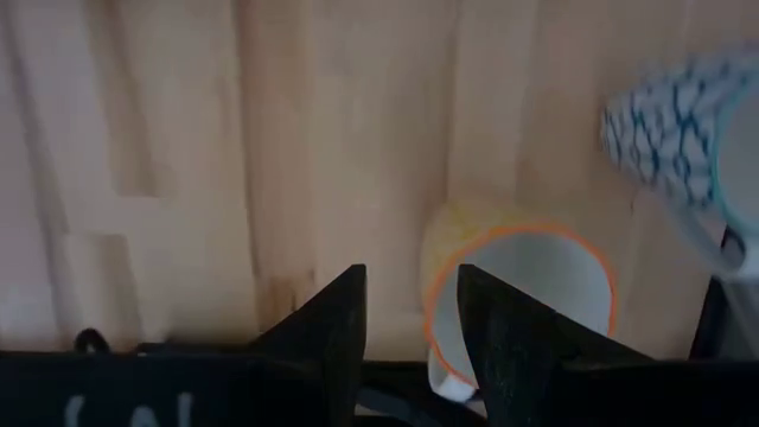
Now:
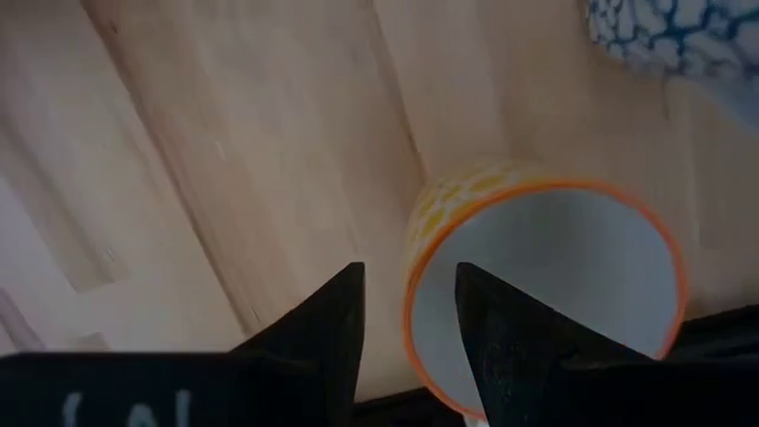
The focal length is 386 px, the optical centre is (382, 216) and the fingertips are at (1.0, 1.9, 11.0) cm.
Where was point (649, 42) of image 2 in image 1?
[637, 157]
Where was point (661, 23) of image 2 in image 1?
[649, 149]
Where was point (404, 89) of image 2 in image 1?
[455, 120]
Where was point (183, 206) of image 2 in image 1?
[244, 157]
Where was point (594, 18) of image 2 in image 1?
[606, 125]
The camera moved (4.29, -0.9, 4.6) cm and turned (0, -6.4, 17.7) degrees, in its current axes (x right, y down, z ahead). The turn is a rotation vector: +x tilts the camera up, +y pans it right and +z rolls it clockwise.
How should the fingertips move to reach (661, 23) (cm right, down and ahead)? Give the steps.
Same point in image 1: (649, 149)
Lens distortion: small
Without the rotation = (649, 149) rotated by (0, 6.4, -17.7) degrees = (680, 52)
Shift in y = 52 - 23 = 29 px
Pixels from centre = 52 - 216 = -164 px
Depth = (focal length × move down - pixels from centre × move ahead) / shift = (386 × (-0.9) - (-164) × 4.6) / 29 = (-347.4 - (-754.4)) / 29 = 407 / 29 = 14.0 cm
Right of the camera ≈ 10.3 cm
Down from the camera ≈ -7.1 cm
From the fingertips = (right, down, depth) - fingertips = (10.3, -7.1, 14.0) - (1.0, 1.9, 11.0) = (9.3, -9.0, 3.0) cm
Between the fingers? no
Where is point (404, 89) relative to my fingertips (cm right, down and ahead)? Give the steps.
Same point in image 1: (455, 120)
Lens distortion: small
Without the rotation = (455, 120) rotated by (0, 6.4, -17.7) degrees = (466, 93)
Shift in x = 466 - 404 = 62 px
Pixels from centre = 466 - 382 = 84 px
Depth = (focal length × move right - pixels from centre × move ahead) / shift = (386 × 4.29 - 84 × 4.6) / 62 = (1655.94 - 386.4) / 62 = 1269.54 / 62 = 20.5 cm
Right of the camera = (x - centre x) × depth / focal length = (404 - 382) × 20.5 / 386 = 1.2 cm
Down from the camera = (y - centre y) × depth / focal length = (89 - 216) × 20.5 / 386 = -6.7 cm
From the fingertips = (right, down, depth) - fingertips = (1.2, -6.7, 20.5) - (1.0, 1.9, 11.0) = (0.2, -8.6, 9.5) cm
Between the fingers? no
